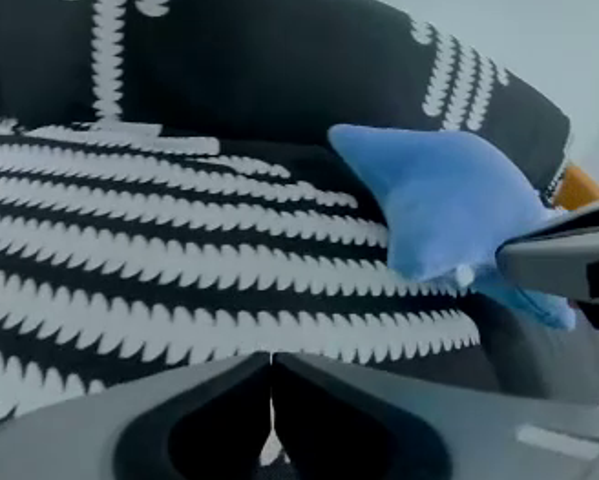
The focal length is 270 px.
Pixel (x=428, y=90) appears at a camera distance of 422 millimeters.
The photo places pixel (x=94, y=41) at a depth of 259 millimeters.
The segment joining pixel (x=378, y=154) and pixel (x=189, y=28) has a length of 300 millimeters.
distance from pixel (x=344, y=90) to pixel (x=428, y=90) is roughly 161 millimeters
The Euclidean distance from pixel (x=94, y=41) to pixel (x=148, y=24) measures 81 millimeters.
The photo places pixel (x=189, y=28) at a depth of 291 millimeters.
The camera is separated from pixel (x=344, y=90) by 389 millimeters.
